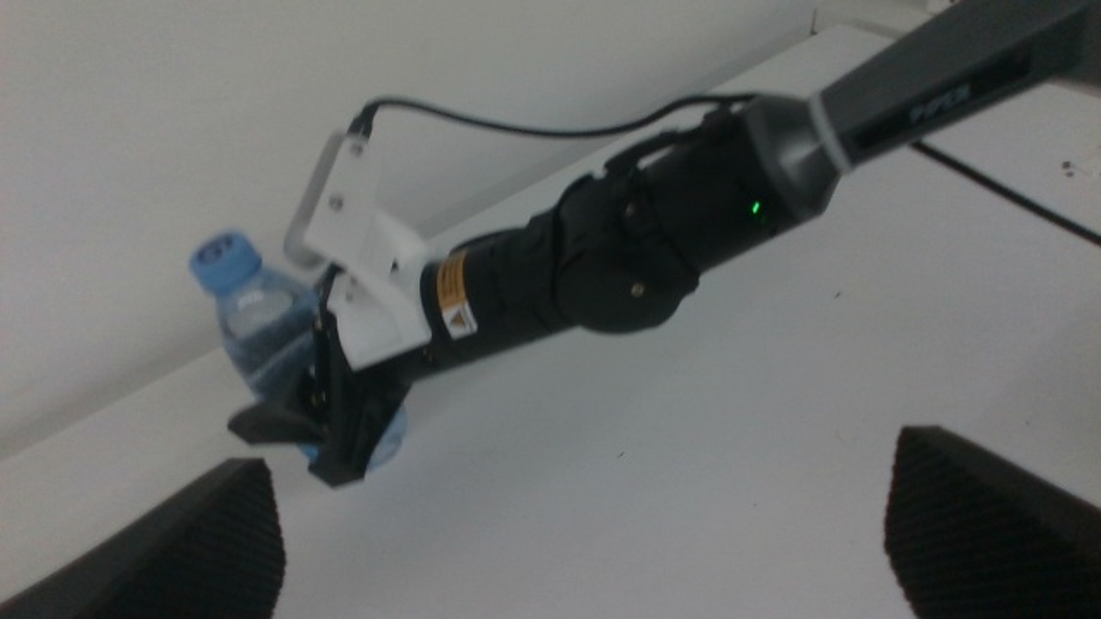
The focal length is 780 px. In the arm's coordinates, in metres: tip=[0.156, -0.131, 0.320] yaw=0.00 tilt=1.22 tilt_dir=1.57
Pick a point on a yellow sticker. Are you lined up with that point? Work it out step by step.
Yellow sticker: at (451, 294)
Spot straight below the gripper: below the picture
Offset right in the picture ≈ -0.056 m
Offset up in the picture ≈ 0.220 m
Picture right, in the arm's axes = (cos(yaw), sin(yaw)) = (cos(0.00), sin(0.00)) = (1.000, 0.000)
Picture up, in the arm's axes = (-sin(yaw), cos(yaw)) = (0.000, 1.000)
Move = offset right × picture right + offset up × picture up = -0.056 × (1.000, 0.000) + 0.220 × (0.000, 1.000) = (-0.056, 0.220) m
New position = tip + move = (0.156, -0.131) + (-0.056, 0.220) = (0.100, 0.089) m
Length of the move = √((-0.056)² + 0.220²) = 0.227 m
Lined up (within 0.02 m)? 0.227 ≥ 0.02, so no
